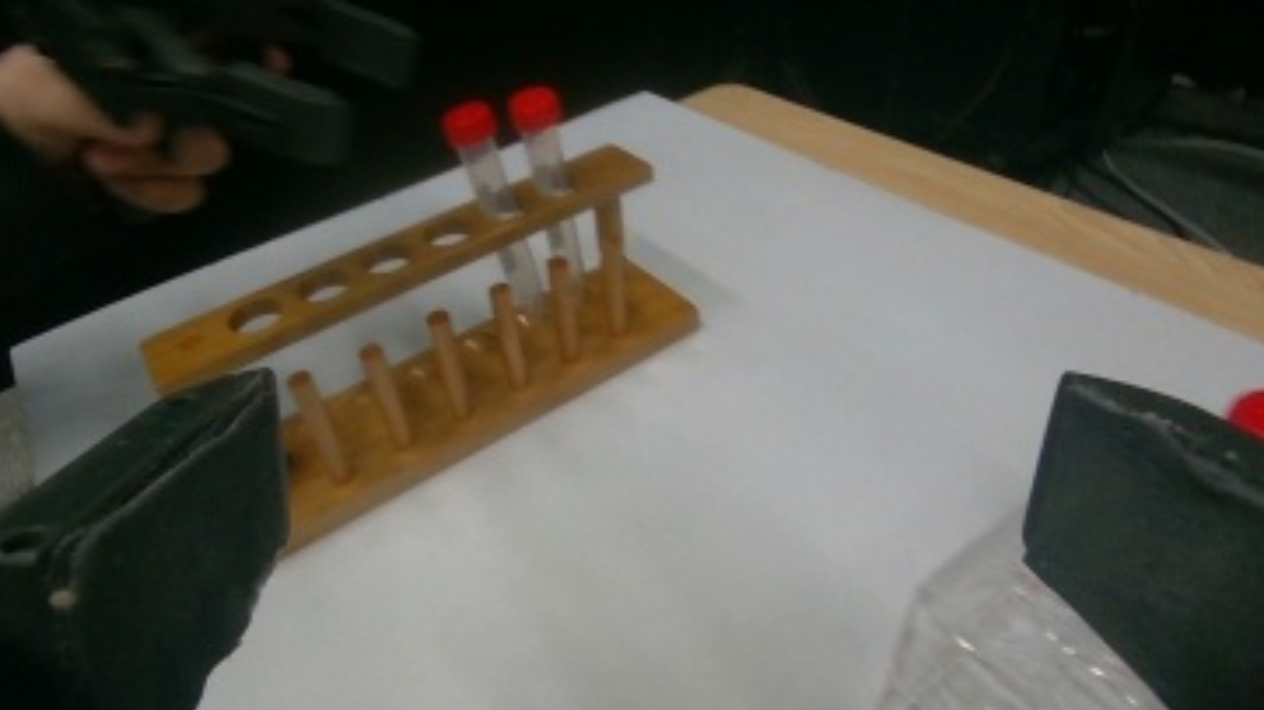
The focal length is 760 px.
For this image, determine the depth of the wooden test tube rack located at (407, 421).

33.5 cm

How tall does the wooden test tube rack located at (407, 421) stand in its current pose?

8.6 cm

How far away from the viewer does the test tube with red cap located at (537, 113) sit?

32.8 cm

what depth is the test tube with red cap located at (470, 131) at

32.4 cm

